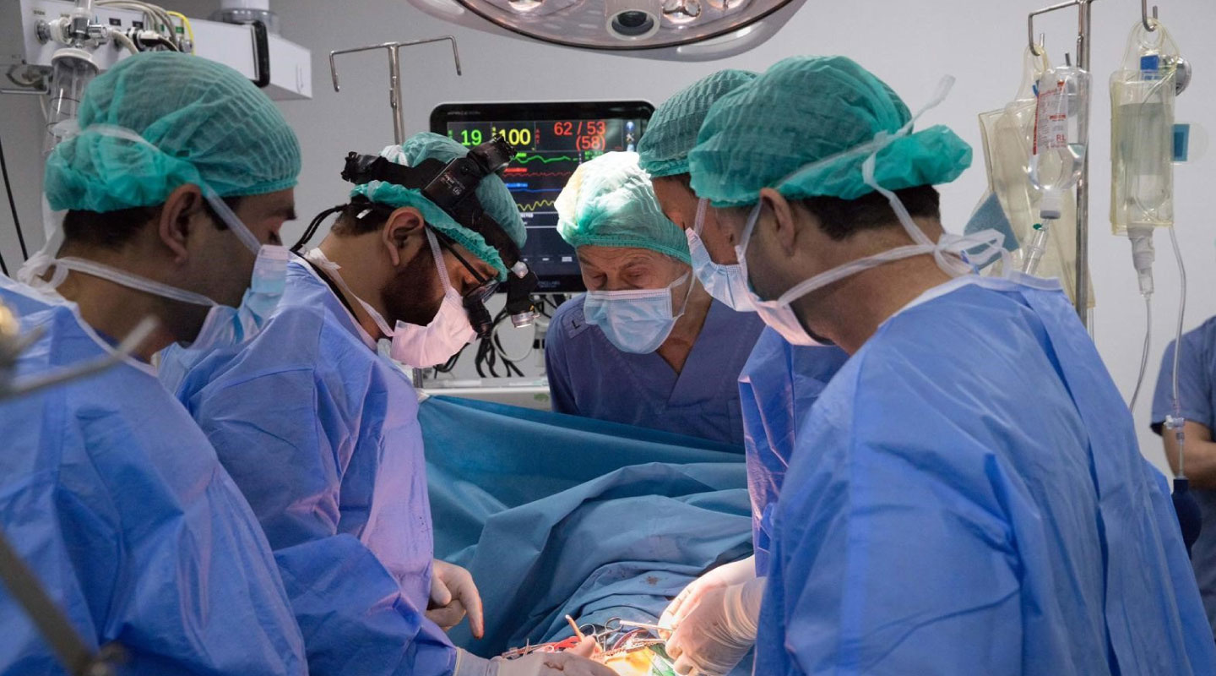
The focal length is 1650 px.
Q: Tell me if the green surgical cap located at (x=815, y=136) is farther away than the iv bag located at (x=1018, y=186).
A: No.
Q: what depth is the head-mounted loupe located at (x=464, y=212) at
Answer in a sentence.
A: It's about 1.8 m away.
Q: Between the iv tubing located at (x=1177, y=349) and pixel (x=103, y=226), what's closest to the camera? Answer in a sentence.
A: Pixel (x=103, y=226) is in front.
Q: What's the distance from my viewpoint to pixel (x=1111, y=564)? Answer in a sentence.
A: It's about 1.3 m away.
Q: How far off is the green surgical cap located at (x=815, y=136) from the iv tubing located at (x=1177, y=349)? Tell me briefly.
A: ~0.9 m
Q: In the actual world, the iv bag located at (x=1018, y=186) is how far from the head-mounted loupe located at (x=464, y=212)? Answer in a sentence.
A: That's roughly 0.7 m.
